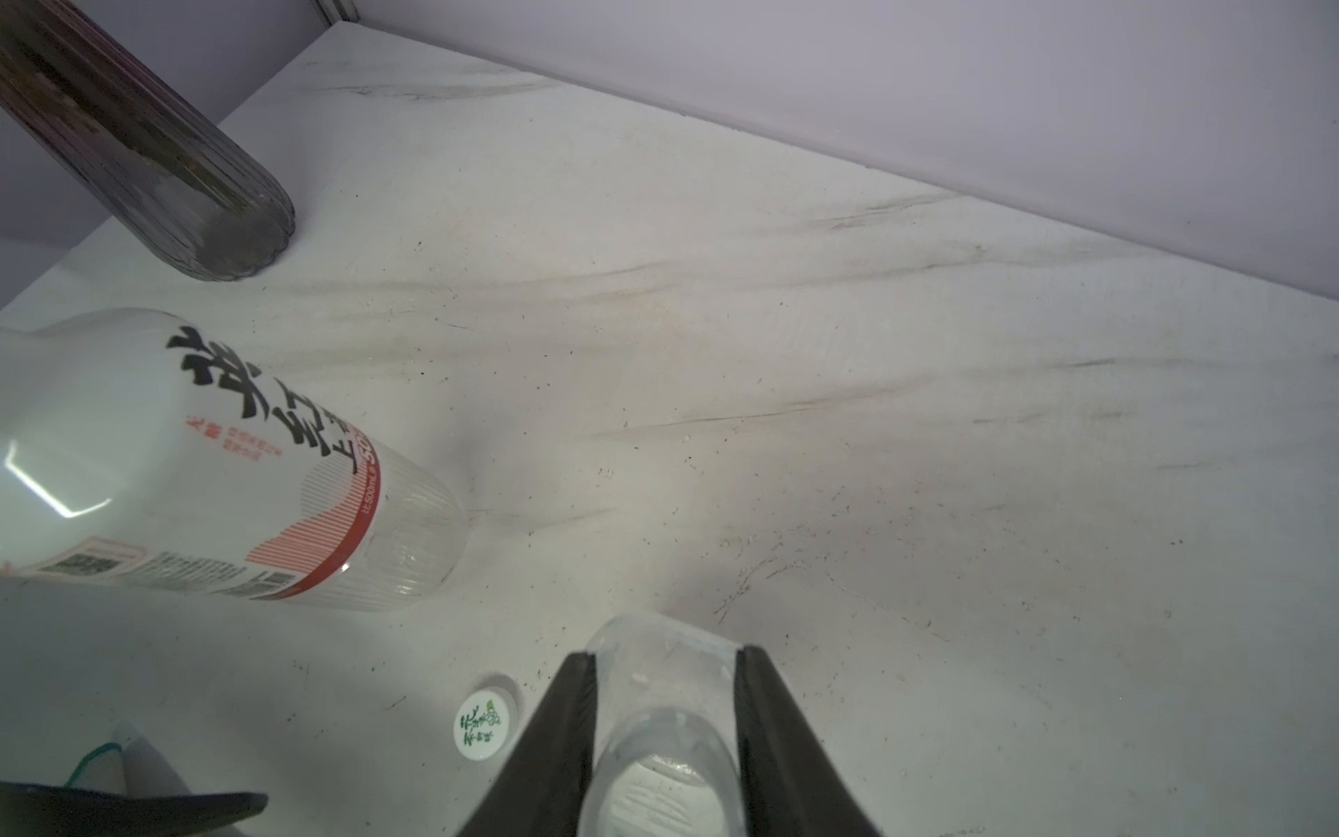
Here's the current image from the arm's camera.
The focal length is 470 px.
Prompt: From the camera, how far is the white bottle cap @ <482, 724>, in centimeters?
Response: 24.2

